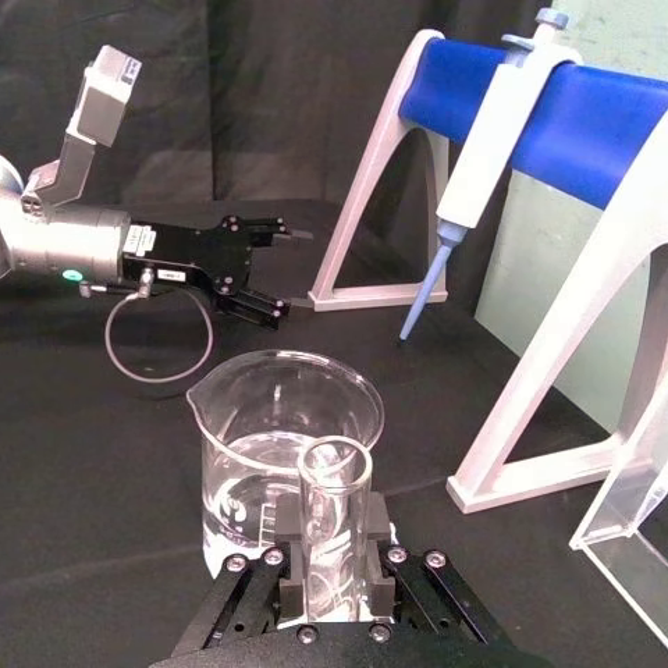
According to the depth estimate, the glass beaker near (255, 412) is 309 millimeters from the camera.
